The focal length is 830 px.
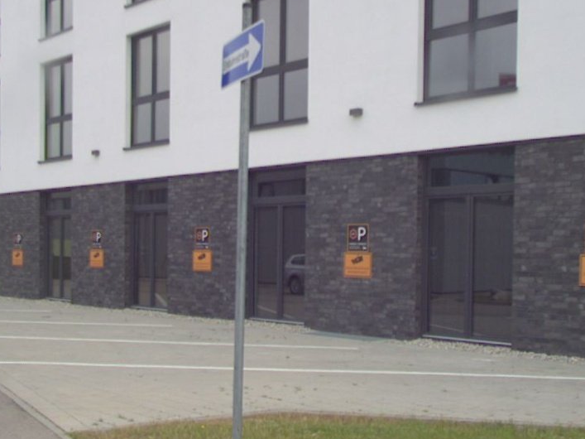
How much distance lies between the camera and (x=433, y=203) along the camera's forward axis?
13.4m

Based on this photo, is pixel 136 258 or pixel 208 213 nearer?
pixel 208 213

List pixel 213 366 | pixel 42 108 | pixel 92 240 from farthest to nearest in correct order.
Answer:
1. pixel 42 108
2. pixel 92 240
3. pixel 213 366

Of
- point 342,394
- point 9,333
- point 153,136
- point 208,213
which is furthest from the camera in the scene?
point 153,136

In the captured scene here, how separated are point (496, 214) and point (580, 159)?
5.70ft

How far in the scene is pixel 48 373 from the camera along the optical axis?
9.78 m

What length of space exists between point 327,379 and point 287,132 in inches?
259

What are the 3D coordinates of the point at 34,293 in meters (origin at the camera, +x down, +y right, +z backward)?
(1.94, -6.95, -21.76)

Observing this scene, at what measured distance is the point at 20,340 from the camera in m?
13.3

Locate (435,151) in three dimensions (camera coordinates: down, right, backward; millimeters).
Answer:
(-1003, 2167, -12807)

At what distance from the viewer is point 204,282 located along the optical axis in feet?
54.8

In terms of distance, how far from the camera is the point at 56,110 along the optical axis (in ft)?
70.5

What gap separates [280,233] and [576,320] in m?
5.91

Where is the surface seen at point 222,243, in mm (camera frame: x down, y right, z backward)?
(451, -1388, -16280)

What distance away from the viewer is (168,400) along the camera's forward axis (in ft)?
26.2

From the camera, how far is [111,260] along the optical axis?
19.0 metres

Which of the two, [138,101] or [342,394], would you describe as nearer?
[342,394]

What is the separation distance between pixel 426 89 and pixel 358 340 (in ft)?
13.2

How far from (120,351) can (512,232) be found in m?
6.04

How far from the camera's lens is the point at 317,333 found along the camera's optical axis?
14386mm

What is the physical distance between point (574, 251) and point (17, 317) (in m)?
12.2

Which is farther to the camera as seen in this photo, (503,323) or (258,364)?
(503,323)

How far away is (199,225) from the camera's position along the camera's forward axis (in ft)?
55.0
